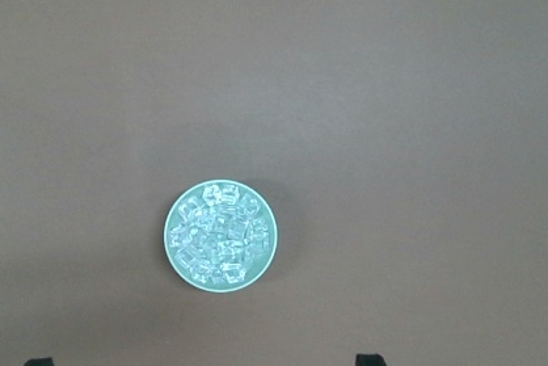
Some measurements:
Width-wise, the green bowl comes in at 13.5 cm.
